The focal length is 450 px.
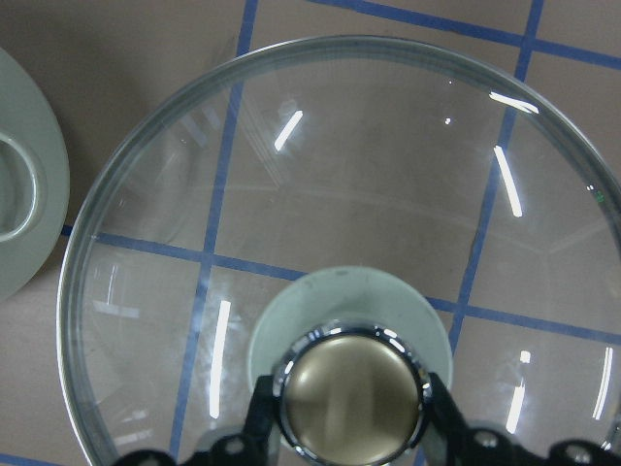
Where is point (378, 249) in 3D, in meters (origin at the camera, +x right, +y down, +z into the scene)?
(0.057, 0.017, 0.407)

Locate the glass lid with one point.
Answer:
[340, 195]

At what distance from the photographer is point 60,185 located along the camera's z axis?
35.4 cm

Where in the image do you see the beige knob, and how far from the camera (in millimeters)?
(352, 389), 138 millimeters

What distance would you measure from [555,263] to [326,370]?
1.134 ft

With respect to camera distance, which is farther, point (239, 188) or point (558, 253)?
point (558, 253)

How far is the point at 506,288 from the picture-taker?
0.413 m

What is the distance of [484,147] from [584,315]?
18.7 cm

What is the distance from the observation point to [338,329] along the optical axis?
0.143 meters

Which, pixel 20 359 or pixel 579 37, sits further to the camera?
pixel 20 359

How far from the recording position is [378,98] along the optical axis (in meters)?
0.339

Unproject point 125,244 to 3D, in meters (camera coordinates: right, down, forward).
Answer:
(-0.158, 0.012, 0.371)

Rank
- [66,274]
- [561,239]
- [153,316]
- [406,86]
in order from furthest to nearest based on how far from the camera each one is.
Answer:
[561,239] → [153,316] → [406,86] → [66,274]

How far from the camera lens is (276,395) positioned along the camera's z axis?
0.141 meters

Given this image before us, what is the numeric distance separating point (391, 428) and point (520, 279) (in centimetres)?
32.3

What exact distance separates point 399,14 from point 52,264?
379mm

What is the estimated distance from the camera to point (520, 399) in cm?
42.7

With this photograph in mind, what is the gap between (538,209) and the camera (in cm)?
39.5

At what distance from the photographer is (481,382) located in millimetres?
426
